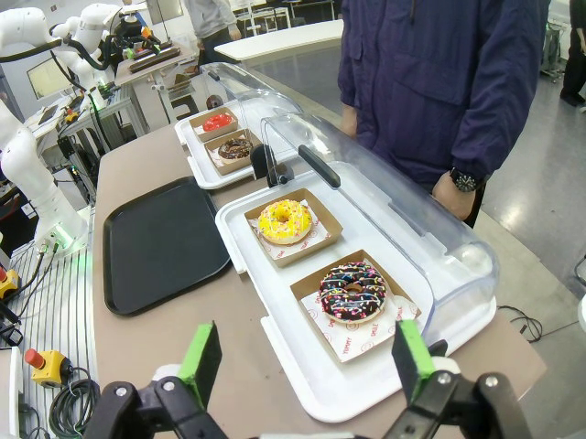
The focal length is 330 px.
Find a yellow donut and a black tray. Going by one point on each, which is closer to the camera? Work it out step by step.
Yellow donut: pixel (286, 219), depth: about 59.1 cm
Black tray: pixel (163, 244), depth: about 68.7 cm
Compare the depths: 59.1 < 68.7
Answer: yellow donut
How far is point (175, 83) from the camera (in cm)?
199.1
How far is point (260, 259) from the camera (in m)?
0.565
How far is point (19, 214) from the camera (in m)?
1.410
